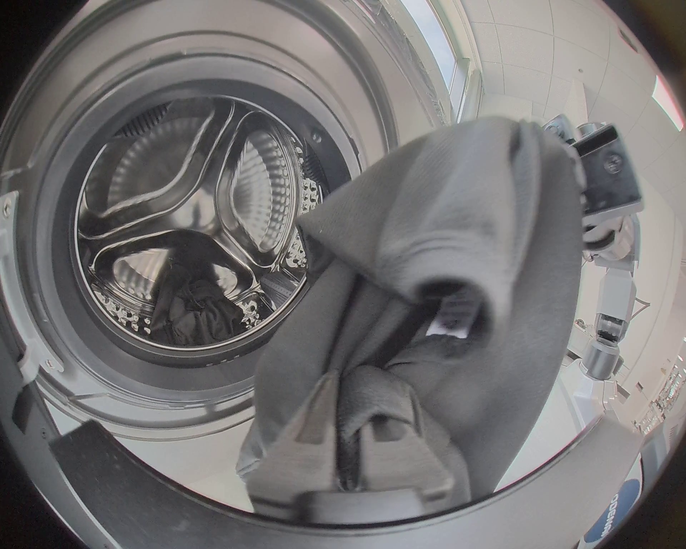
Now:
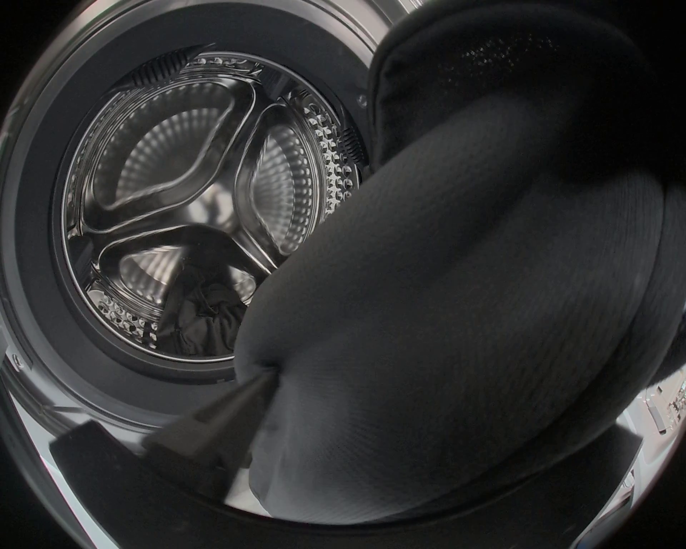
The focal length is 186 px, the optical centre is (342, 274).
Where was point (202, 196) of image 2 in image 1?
[187, 203]
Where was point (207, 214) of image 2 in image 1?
[191, 218]
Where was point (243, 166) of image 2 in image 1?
[224, 170]
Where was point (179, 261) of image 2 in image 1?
[166, 261]
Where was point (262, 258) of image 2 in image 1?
[242, 256]
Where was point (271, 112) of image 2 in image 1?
[249, 118]
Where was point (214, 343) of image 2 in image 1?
[202, 334]
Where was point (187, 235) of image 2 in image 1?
[173, 238]
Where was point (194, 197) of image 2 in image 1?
[180, 205]
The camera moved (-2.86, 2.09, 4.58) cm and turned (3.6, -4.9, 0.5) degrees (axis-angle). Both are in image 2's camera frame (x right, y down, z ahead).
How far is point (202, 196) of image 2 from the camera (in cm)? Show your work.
Match in image 1: (187, 203)
Lens distortion: too large to triangulate
Depth ≈ 26.1 cm
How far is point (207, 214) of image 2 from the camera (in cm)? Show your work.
Match in image 1: (191, 218)
Lens distortion: too large to triangulate
Depth ≈ 28.1 cm
